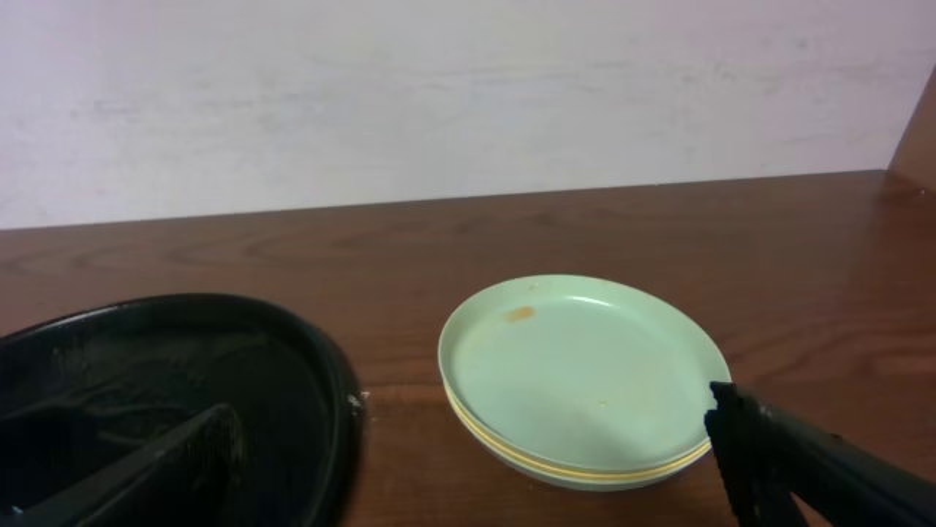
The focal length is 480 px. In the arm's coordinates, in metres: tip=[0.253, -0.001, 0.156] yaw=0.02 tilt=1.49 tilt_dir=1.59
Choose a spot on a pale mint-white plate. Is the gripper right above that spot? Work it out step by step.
Pale mint-white plate: pixel (579, 365)
Spot straight below the gripper: below the image
Offset right in the image ≈ 0.072 m
Offset up in the image ≈ 0.192 m
Image right, in the arm's axes = (cos(yaw), sin(yaw)) = (cos(0.02), sin(0.02)) = (1.000, 0.020)
Image up, in the arm's axes = (-sin(yaw), cos(yaw)) = (-0.020, 1.000)
Move = offset right · image right + offset up · image up = 0.072 · (1.000, 0.020) + 0.192 · (-0.020, 1.000) = (0.068, 0.193) m
Goal = tip + move = (0.253, -0.001) + (0.068, 0.193) = (0.321, 0.192) m
Length of the move = √(0.068² + 0.193²) = 0.205 m
Lined up (within 0.02 m)? 0.205 ≥ 0.02, so no
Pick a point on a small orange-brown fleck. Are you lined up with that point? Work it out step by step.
Small orange-brown fleck: pixel (524, 312)
Spot straight below the gripper: below the image
Offset right in the image ≈ 0.039 m
Offset up in the image ≈ 0.248 m
Image right, in the arm's axes = (cos(yaw), sin(yaw)) = (cos(0.02), sin(0.02)) = (1.000, 0.020)
Image up, in the arm's axes = (-sin(yaw), cos(yaw)) = (-0.020, 1.000)
Move = offset right · image right + offset up · image up = 0.039 · (1.000, 0.020) + 0.248 · (-0.020, 1.000) = (0.034, 0.249) m
Goal = tip + move = (0.253, -0.001) + (0.034, 0.249) = (0.287, 0.248) m
Length of the move = √(0.034² + 0.249²) = 0.251 m
Lined up (within 0.02 m)? 0.251 ≥ 0.02, so no
